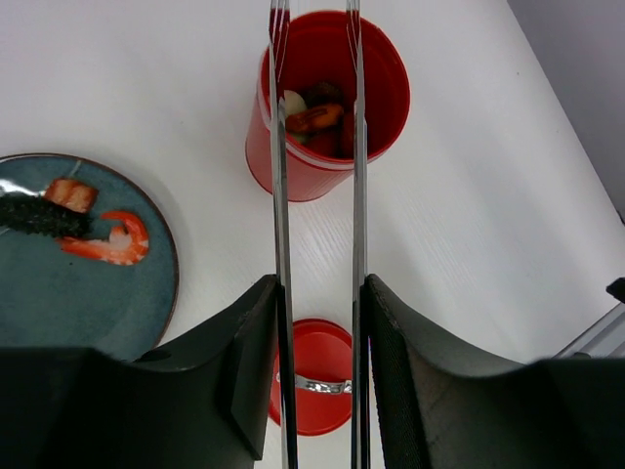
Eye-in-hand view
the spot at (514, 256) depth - 44.9 cm
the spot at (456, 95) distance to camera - 44.8 cm
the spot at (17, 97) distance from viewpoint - 33.8 cm
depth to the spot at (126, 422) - 4.3 cm
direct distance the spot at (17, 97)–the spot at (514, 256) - 53.6 cm
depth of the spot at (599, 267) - 47.9 cm
